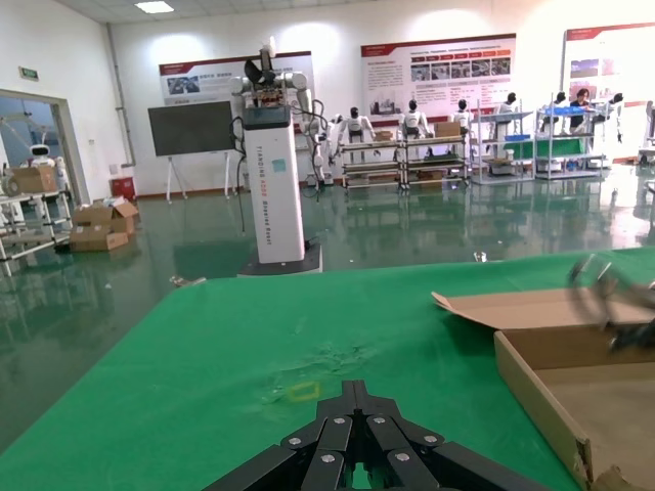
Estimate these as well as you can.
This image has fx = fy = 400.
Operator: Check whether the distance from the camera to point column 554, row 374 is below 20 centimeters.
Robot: no
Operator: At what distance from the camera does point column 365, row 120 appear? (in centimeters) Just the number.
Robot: 589.0
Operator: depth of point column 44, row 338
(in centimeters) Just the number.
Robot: 255.9
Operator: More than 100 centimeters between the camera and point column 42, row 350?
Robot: yes
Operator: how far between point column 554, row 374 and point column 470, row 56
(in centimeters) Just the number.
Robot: 659.7
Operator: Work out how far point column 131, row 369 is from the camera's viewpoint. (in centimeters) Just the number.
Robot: 58.7
